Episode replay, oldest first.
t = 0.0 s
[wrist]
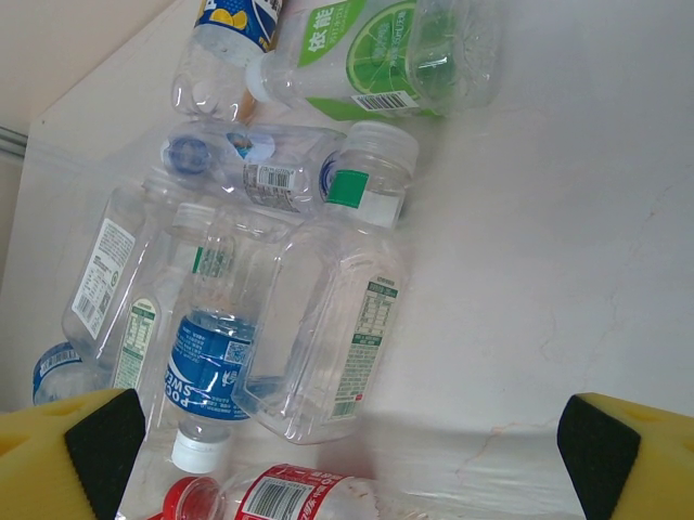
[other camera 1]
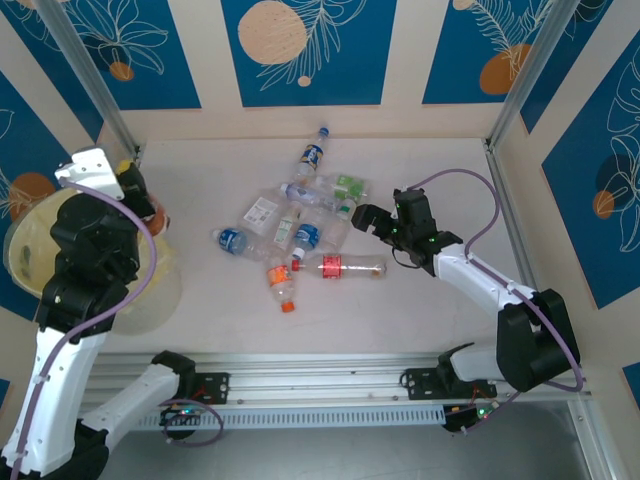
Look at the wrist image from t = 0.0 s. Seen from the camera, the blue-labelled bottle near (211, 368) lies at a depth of 24 cm.
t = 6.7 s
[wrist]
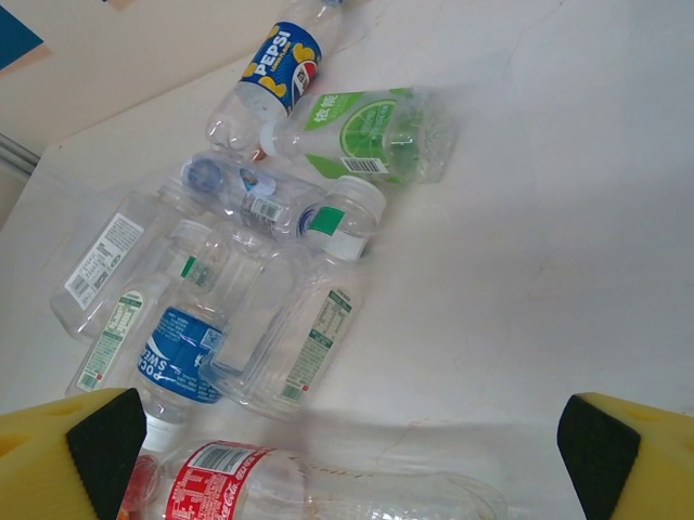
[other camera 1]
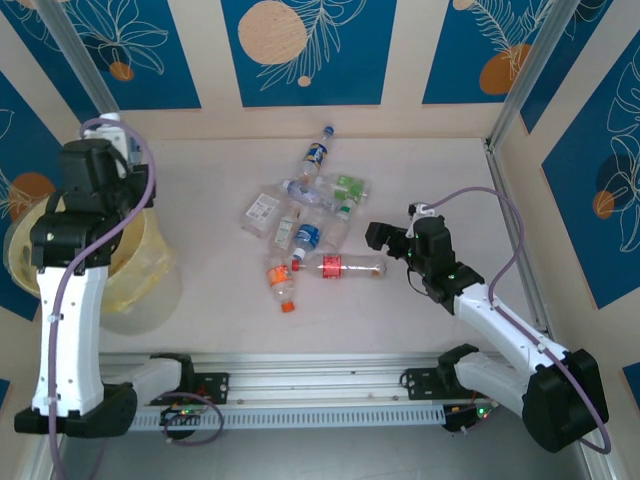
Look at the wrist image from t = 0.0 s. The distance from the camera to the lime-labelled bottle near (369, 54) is 21 cm.
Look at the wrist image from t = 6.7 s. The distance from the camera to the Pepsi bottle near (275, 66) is 39 cm.
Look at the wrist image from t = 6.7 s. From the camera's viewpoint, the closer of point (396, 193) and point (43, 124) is point (396, 193).
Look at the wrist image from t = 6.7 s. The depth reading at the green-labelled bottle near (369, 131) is 29 cm.
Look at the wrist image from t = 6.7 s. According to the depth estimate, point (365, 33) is 44 cm from the camera.
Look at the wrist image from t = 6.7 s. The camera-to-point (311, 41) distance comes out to 41 cm.
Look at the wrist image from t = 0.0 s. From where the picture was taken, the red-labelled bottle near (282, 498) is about 20 cm away.
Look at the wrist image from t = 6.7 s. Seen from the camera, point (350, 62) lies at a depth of 43 cm.
